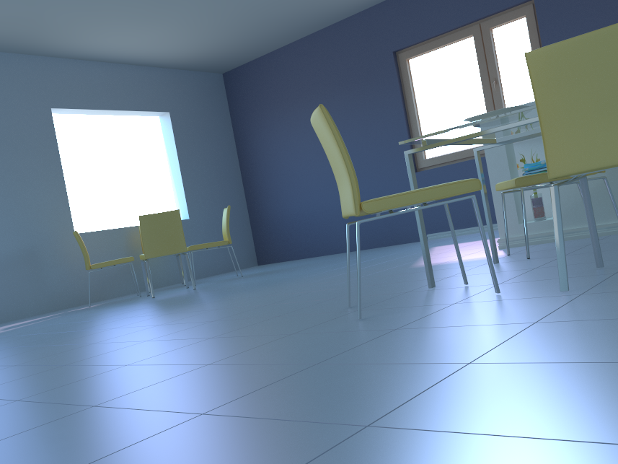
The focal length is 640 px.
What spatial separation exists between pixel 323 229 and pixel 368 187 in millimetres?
811

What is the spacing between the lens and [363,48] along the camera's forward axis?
6.86m

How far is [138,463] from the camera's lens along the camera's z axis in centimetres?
98

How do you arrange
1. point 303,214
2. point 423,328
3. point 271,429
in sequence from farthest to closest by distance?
point 303,214, point 423,328, point 271,429

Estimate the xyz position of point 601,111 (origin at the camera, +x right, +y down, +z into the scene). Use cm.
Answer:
(80, -33, 177)

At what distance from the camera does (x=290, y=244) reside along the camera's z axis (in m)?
7.83

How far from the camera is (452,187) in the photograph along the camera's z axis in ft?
6.70

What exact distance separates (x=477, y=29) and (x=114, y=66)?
381 cm

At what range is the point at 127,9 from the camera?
5.62m

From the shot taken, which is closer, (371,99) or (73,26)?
(73,26)

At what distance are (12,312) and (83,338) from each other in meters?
3.14

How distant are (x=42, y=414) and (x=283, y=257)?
255 inches

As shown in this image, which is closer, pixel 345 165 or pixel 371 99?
pixel 345 165

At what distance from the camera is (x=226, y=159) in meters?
8.08

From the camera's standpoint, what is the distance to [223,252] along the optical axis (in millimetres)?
7809

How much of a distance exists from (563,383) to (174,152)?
6904 millimetres

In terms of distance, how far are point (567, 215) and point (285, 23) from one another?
4.17m

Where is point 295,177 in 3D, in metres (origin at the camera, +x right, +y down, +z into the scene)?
(-0.16, -0.65, 7.66)

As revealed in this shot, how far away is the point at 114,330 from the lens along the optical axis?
10.3ft

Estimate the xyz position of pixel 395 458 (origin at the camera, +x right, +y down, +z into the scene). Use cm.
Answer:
(11, 29, 82)

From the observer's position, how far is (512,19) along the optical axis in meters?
5.88

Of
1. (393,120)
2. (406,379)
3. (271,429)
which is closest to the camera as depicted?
(271,429)

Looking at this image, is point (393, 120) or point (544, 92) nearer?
point (544, 92)
